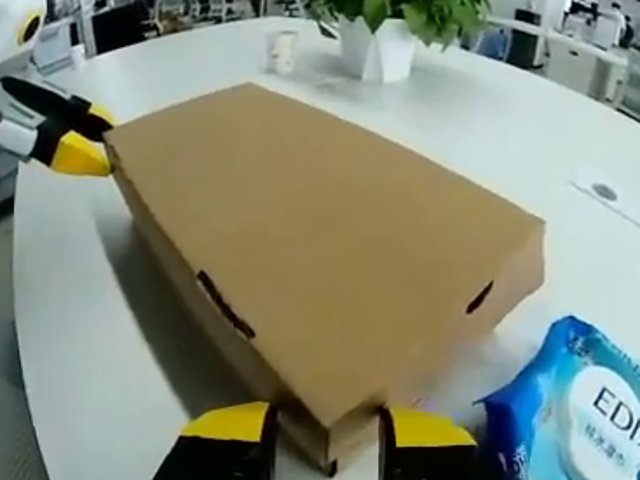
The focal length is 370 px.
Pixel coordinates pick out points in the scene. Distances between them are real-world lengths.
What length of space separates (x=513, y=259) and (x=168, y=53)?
113.6cm

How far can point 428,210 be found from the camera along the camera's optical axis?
168 millimetres

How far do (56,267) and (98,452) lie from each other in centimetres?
18.4

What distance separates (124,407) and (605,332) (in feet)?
1.114

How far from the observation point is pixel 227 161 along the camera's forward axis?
0.205m

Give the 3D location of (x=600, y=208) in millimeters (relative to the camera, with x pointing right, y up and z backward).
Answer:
(330, 35, -342)

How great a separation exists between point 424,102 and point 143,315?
526 mm

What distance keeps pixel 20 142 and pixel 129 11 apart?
8.887 feet

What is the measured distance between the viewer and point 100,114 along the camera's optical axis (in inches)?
10.47

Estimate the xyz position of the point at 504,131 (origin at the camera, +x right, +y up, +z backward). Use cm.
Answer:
(27.8, 16.2, -49.0)

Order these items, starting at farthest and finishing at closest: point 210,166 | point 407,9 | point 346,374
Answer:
1. point 407,9
2. point 210,166
3. point 346,374

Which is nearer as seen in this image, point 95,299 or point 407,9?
point 95,299

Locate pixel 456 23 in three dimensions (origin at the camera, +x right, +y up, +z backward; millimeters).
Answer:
(232, 370, -523)

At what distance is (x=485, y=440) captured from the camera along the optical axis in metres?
0.167

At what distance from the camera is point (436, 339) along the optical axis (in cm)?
11.8

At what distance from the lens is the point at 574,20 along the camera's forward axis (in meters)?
3.316

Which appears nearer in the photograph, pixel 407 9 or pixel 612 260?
pixel 612 260

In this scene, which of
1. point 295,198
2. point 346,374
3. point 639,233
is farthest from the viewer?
point 639,233

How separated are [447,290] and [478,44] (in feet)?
13.549

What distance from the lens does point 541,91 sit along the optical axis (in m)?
0.715

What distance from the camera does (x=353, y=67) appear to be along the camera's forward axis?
25.48 inches

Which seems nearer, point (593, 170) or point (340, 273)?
point (340, 273)

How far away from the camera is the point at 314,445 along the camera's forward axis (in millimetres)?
111
